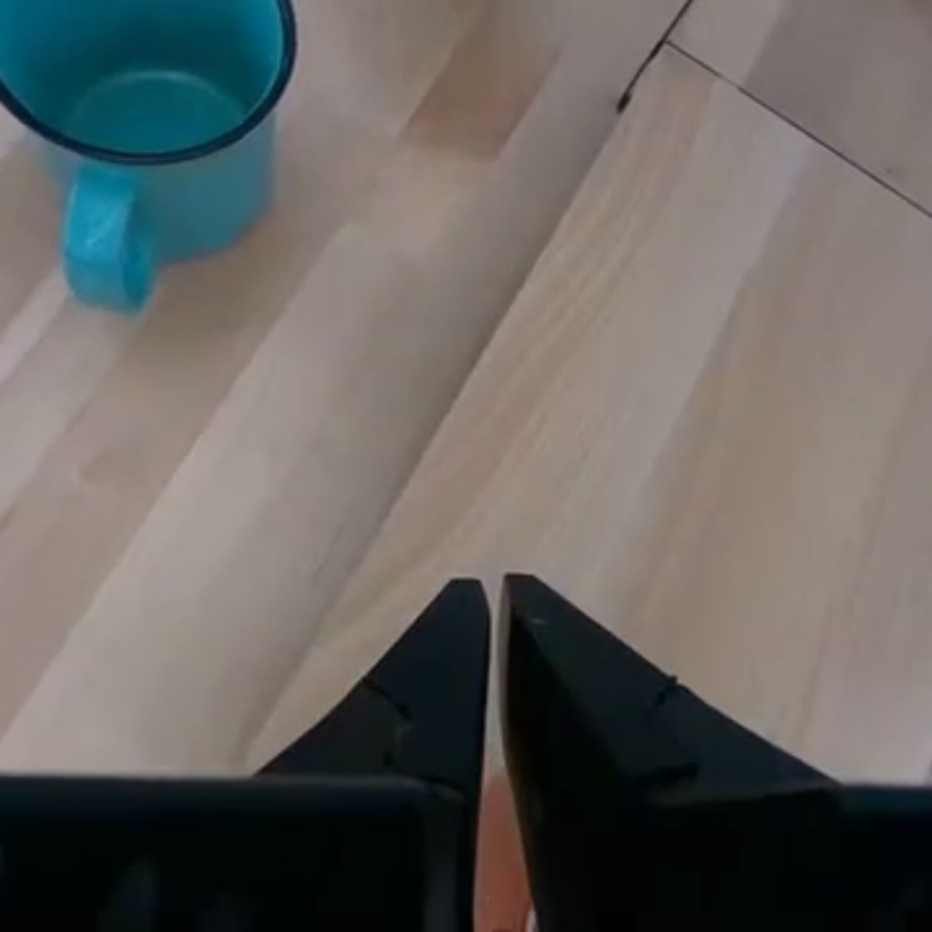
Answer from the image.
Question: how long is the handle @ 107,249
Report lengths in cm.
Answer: 5.3

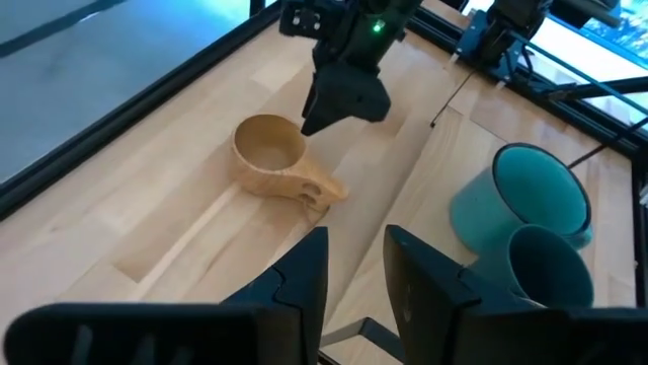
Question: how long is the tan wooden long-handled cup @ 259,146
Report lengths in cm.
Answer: 12.8

